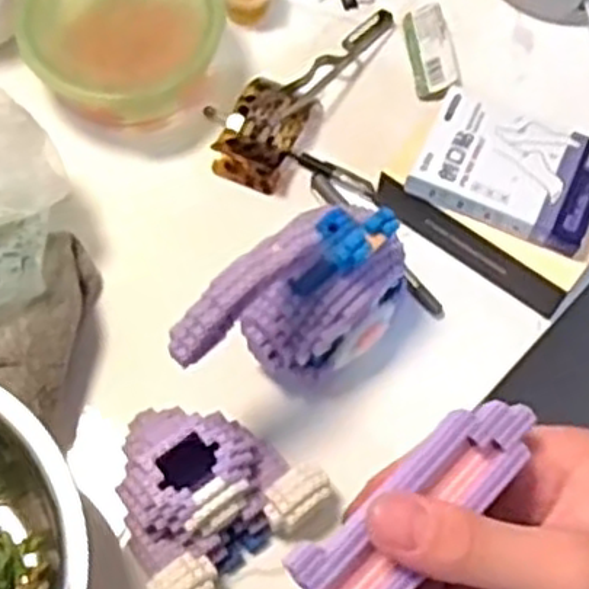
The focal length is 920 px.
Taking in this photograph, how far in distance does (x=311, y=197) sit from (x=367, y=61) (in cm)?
13.1

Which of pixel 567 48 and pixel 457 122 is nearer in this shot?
pixel 457 122

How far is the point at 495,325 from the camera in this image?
0.65 m

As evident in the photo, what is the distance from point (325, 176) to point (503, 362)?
18.6 centimetres

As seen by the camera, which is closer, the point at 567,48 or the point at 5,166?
the point at 5,166

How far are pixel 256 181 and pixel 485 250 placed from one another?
6.81 inches

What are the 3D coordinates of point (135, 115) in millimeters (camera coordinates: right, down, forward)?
(-112, -126, 659)

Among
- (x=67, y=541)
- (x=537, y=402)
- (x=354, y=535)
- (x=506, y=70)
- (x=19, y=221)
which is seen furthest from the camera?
(x=537, y=402)

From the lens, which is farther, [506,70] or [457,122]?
[506,70]

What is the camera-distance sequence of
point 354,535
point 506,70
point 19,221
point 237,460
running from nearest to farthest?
point 354,535 → point 237,460 → point 19,221 → point 506,70

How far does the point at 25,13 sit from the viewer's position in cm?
67.0

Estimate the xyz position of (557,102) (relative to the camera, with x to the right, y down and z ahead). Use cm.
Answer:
(20.2, -14.7, 72.3)

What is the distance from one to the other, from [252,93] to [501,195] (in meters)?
0.20

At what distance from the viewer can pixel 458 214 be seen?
623 mm

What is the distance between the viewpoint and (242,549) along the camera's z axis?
0.56 m

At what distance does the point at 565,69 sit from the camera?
73.9cm

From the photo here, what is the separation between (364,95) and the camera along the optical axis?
0.72 metres

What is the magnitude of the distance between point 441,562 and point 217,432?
297 millimetres

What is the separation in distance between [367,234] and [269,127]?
0.17 m

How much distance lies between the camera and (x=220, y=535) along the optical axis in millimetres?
548

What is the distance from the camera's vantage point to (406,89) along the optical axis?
72.3cm

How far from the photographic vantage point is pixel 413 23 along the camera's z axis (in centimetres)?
74.0

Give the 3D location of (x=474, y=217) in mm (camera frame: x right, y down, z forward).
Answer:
(119, -51, 616)
